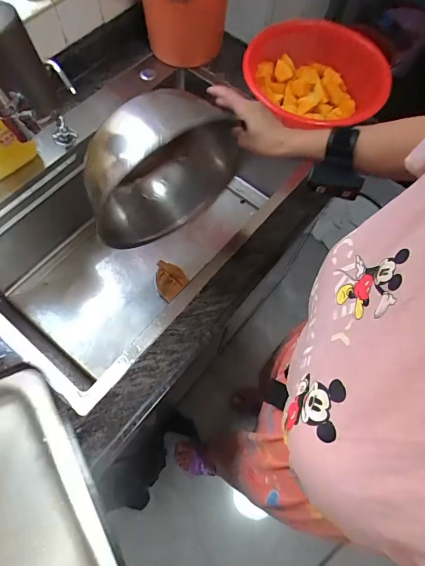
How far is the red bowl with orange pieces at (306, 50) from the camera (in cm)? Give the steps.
Edges: (243, 73), (392, 73)
Real span ~ 30.3 cm
Span in the image = 392 - 243 = 149 px
Focal length ~ 380 px
Distance = focal length * real span / span in the image = 380 * 30.3 / 149 = 77.3 cm
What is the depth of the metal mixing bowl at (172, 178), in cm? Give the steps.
Edges: (155, 89), (155, 240)
Real span ~ 24.5 cm
Span in the image = 240 - 89 = 151 px
Distance = focal length * real span / span in the image = 380 * 24.5 / 151 = 61.7 cm
